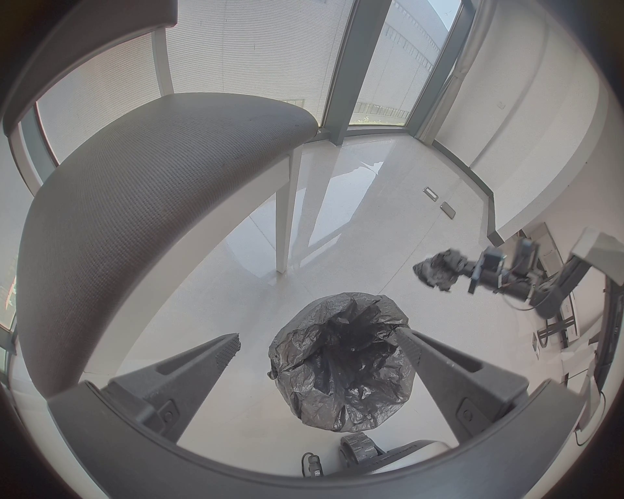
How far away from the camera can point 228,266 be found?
0.502 meters

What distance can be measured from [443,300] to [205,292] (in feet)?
2.958

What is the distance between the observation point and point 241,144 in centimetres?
10.3

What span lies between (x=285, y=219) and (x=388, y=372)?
1.123ft

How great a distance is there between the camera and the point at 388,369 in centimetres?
25.1

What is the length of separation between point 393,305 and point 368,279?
29.3cm

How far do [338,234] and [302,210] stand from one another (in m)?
0.179

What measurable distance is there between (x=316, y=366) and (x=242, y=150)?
0.305 metres

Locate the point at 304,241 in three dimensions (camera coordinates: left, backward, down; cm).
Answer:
(2.7, -60.3, -2.9)

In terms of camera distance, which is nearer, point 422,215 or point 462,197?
point 422,215

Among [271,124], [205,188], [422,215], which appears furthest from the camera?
[422,215]

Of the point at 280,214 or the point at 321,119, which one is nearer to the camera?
the point at 280,214

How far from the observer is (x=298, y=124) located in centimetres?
14.3

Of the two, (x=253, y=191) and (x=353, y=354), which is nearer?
(x=253, y=191)

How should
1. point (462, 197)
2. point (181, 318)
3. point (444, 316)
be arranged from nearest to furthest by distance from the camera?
point (181, 318) < point (444, 316) < point (462, 197)

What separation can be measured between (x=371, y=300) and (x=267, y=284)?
0.326 metres

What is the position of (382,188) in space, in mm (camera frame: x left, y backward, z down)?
(-404, -881, -351)

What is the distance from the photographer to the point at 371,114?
120.7cm

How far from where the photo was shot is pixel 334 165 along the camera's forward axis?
89.5cm

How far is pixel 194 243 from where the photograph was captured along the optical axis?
0.402 feet

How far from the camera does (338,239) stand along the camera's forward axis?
25.13 inches

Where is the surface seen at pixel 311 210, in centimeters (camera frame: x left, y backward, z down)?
(0.1, -68.6, -16.5)

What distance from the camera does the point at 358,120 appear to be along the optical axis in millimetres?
1171
